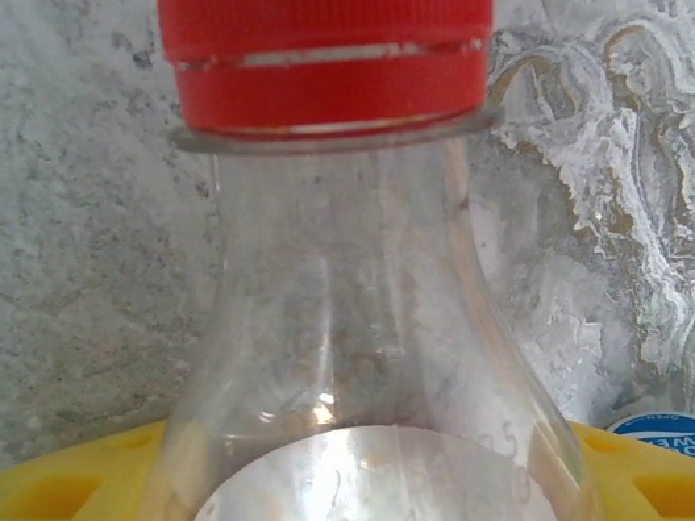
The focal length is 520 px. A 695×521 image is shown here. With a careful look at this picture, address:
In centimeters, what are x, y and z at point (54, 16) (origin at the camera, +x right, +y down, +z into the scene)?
(-3.8, -3.2, 6.7)

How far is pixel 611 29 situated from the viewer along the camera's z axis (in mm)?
96

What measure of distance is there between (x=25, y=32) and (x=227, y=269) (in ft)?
0.14

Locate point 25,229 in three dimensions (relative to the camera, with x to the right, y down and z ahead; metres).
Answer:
(-0.046, -0.004, 0.074)

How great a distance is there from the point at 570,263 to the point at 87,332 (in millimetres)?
95

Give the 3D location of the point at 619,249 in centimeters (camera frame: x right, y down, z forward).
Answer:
(6.2, -0.3, 11.5)

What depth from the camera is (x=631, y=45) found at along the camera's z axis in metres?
0.10

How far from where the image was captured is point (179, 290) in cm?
8.4

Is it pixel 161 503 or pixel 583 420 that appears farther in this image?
pixel 583 420

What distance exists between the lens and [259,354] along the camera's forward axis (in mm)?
78

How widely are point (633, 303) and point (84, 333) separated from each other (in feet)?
0.39

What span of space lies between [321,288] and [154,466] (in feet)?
0.11

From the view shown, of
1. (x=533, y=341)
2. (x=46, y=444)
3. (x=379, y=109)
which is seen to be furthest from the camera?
(x=533, y=341)

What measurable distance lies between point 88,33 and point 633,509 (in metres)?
0.09

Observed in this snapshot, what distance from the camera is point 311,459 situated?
67 millimetres

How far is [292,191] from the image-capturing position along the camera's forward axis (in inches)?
2.82

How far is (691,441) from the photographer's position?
0.387 ft

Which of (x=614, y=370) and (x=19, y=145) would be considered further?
(x=614, y=370)

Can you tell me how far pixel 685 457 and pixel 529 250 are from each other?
0.05 metres

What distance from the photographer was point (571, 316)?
0.384ft

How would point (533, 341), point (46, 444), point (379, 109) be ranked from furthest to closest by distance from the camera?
1. point (533, 341)
2. point (46, 444)
3. point (379, 109)

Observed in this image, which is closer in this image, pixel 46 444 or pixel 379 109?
pixel 379 109

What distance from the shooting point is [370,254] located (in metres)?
0.07
